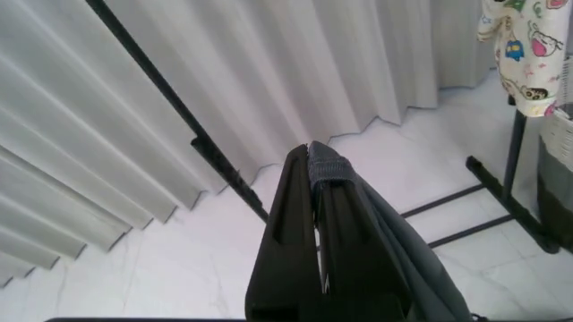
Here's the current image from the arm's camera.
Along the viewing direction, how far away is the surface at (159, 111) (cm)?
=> approximately 124.4 cm
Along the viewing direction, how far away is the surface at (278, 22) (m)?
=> approximately 1.075 m
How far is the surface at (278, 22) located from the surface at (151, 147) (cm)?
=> approximately 81.1 cm
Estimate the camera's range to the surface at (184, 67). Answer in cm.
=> approximately 115.0 cm
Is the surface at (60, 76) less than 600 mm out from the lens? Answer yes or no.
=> no
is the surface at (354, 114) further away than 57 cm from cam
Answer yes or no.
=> yes
